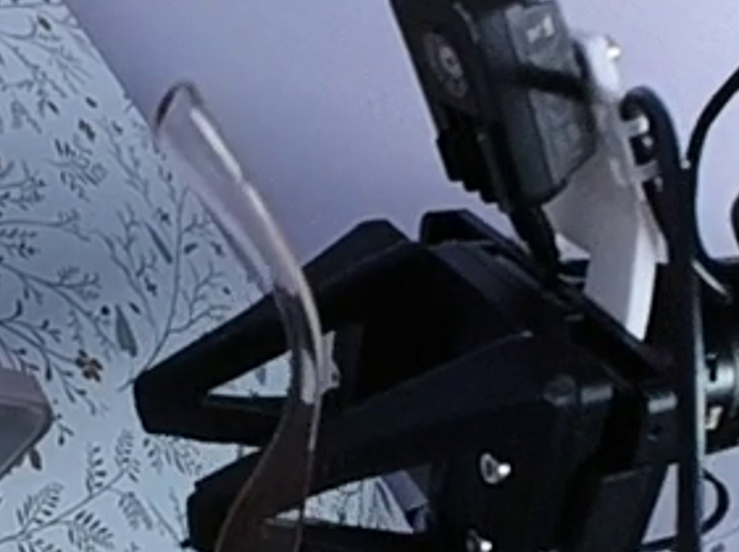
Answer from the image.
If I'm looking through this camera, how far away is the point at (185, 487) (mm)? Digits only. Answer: 439
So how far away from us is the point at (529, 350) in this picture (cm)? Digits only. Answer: 18.4
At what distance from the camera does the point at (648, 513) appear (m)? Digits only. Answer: 0.193
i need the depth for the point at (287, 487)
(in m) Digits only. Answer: 0.173
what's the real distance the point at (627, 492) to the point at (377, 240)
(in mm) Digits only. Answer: 90
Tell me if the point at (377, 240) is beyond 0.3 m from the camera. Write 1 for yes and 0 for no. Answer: 0
